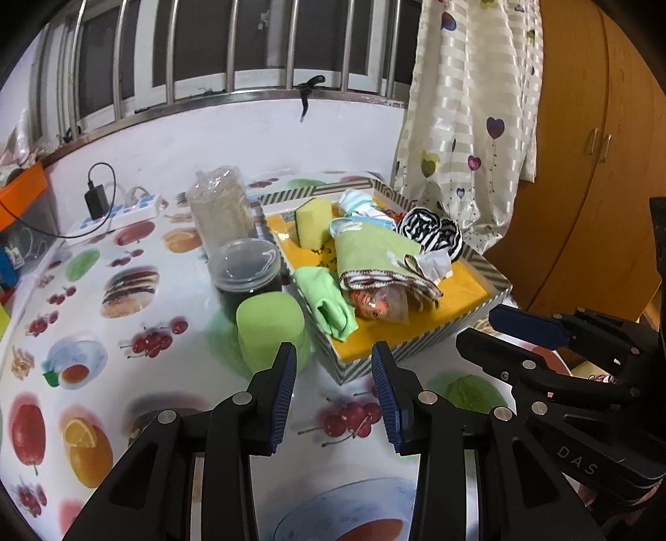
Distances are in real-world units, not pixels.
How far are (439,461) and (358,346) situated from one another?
0.182 m

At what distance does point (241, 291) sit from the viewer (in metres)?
0.210

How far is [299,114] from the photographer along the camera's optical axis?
20.46 inches

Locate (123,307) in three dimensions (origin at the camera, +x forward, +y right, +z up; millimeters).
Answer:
(238, -257, -30)

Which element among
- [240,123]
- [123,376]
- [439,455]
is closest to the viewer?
[439,455]

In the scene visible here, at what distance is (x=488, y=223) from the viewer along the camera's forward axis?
2.210 ft

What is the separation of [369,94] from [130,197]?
0.634 metres

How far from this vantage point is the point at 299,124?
1.757ft

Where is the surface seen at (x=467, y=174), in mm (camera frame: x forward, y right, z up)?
(659, 415, 331)

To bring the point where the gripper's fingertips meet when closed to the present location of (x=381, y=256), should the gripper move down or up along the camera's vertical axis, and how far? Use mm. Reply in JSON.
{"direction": "up", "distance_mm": 60}

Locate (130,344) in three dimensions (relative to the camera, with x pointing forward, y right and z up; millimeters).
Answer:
(204, -214, -65)

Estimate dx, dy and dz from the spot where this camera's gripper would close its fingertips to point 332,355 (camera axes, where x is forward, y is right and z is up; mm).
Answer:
(62, 0, -21)

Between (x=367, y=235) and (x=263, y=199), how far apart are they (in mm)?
221

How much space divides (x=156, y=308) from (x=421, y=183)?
2.318 feet

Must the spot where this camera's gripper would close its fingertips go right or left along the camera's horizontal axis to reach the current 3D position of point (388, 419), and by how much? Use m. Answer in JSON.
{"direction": "right", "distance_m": 0.020}

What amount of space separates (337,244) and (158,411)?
0.236 metres

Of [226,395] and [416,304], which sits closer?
[226,395]

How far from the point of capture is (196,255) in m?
0.323

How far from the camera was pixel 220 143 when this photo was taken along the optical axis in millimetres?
492

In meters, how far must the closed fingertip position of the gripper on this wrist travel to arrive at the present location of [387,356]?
0.035

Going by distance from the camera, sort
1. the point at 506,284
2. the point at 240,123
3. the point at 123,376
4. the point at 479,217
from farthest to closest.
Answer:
the point at 479,217 → the point at 240,123 → the point at 506,284 → the point at 123,376

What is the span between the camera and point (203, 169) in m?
0.511

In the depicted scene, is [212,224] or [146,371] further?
[212,224]

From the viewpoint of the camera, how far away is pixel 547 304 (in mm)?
723

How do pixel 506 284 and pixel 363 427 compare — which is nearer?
pixel 363 427

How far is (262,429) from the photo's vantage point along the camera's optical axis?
0.222ft

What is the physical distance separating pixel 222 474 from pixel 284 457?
135mm
